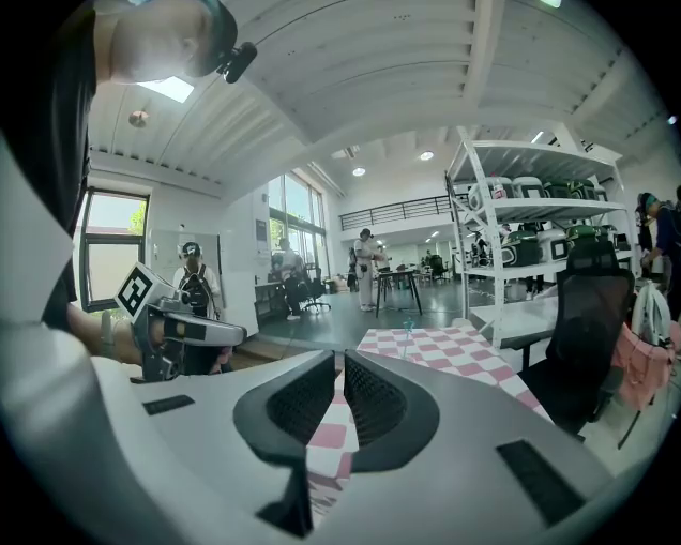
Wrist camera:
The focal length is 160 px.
The camera sees the point at [327, 312] at a depth of three hundred forty-four centimetres.
From where the picture was taken, the point at [316, 312] is about three hundred fifty-four centimetres away.
The direct distance between the point at [316, 312] and the point at [327, 312] works out to twenty-seven centimetres.
Between the point at [463, 289] and the point at [226, 279], the one that lies farther from the camera is the point at [226, 279].
The camera's distance to the point at [277, 252] comes out to three hundred seventy-two centimetres.
